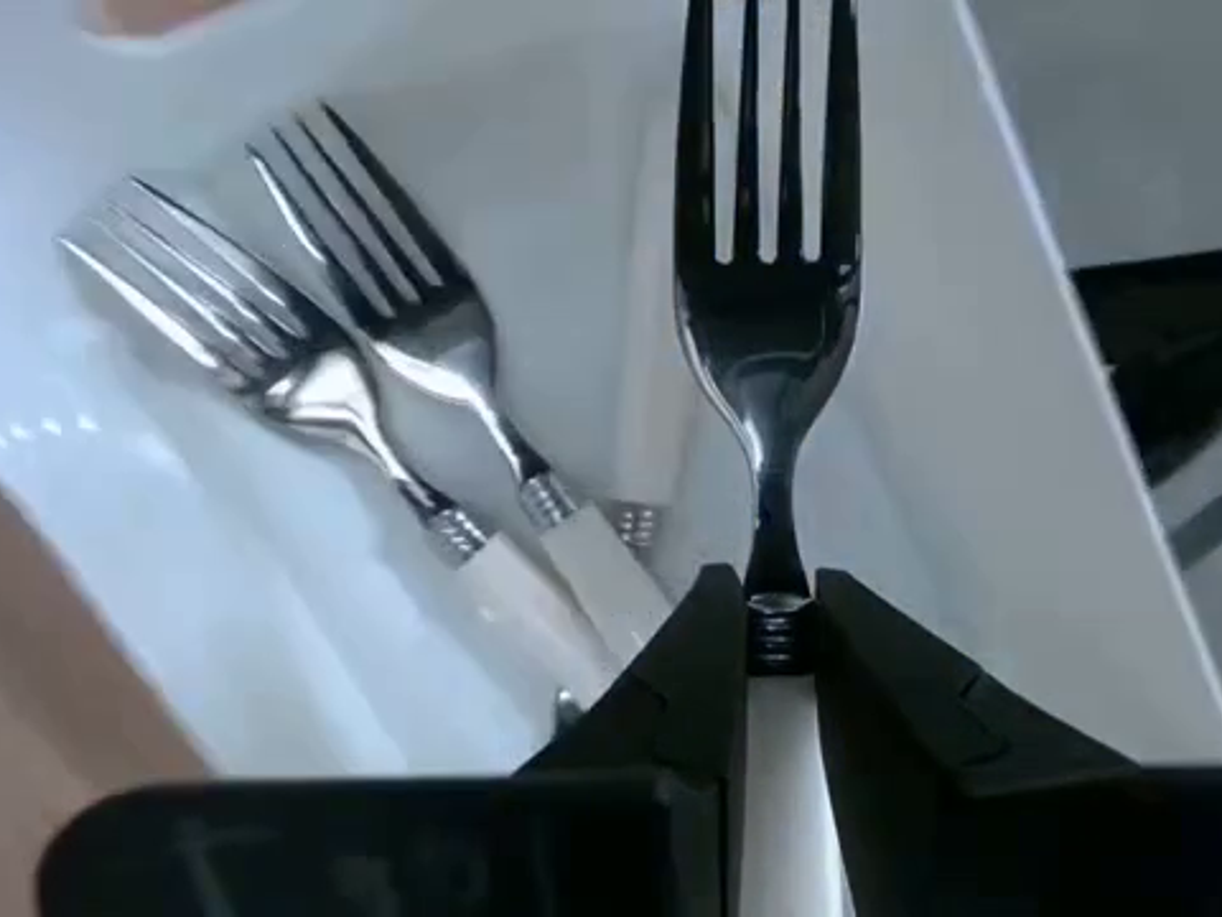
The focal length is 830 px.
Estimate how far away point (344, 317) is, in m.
0.162
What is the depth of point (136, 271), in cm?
15.4
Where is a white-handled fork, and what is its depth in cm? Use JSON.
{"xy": [243, 322], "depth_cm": 15.6}
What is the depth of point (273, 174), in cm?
15.8
